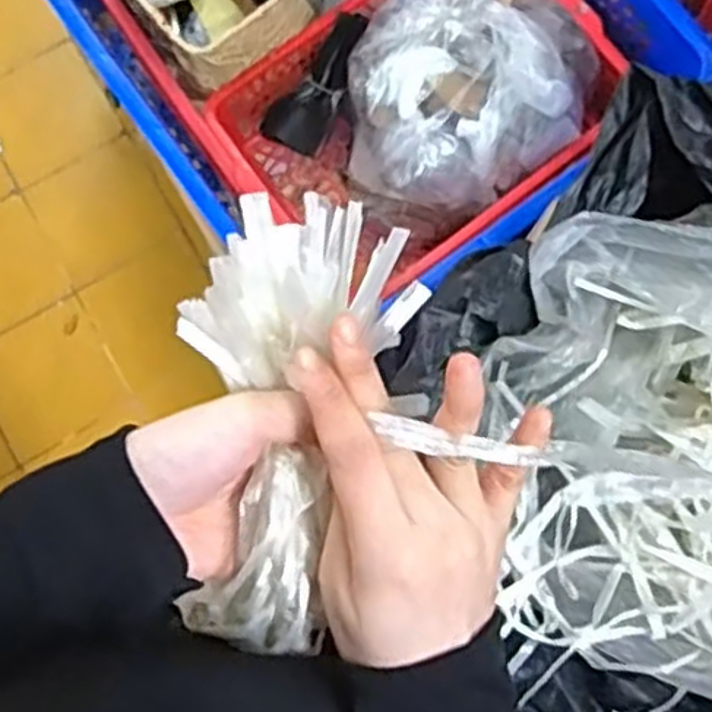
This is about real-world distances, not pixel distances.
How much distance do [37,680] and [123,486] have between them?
7.1 cm

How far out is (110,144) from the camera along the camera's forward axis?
156.2 centimetres

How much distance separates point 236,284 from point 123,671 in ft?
0.500

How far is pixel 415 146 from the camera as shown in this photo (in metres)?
0.983

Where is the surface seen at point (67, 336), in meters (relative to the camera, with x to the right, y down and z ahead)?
(-0.459, -0.036, 1.532)

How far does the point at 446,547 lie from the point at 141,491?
116mm

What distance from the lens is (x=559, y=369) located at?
716 mm

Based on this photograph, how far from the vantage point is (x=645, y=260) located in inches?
26.93

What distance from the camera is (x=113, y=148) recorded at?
1.563 metres

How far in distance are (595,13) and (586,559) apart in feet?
1.999

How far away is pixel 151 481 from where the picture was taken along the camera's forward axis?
0.366 m

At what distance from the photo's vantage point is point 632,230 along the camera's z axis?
26.43 inches

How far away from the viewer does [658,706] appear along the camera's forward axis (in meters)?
0.659

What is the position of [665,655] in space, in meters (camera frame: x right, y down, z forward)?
(0.203, 0.193, 0.644)

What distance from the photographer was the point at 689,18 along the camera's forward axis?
35.54 inches

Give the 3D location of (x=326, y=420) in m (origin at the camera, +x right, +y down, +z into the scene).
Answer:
(-0.011, 0.023, 0.358)
